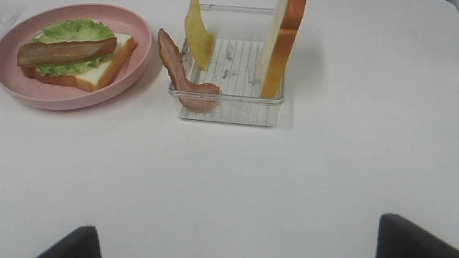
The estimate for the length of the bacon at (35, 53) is 123mm.
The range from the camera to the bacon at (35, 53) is 516mm.
